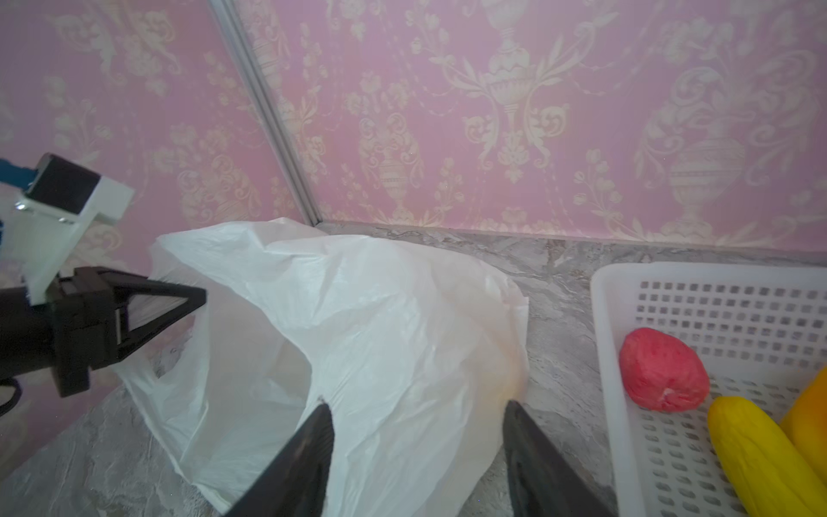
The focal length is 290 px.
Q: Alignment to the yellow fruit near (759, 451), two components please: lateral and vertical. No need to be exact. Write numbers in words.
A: right ten inches, down five inches
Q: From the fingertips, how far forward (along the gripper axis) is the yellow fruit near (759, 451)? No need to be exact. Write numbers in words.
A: three inches
